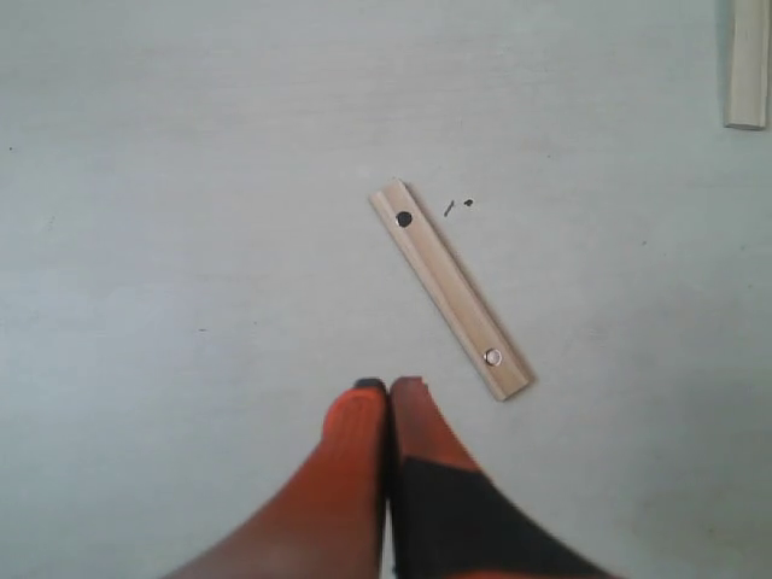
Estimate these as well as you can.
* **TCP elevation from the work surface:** 0.15 metres
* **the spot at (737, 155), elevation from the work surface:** 0.00 metres
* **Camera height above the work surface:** 0.27 metres
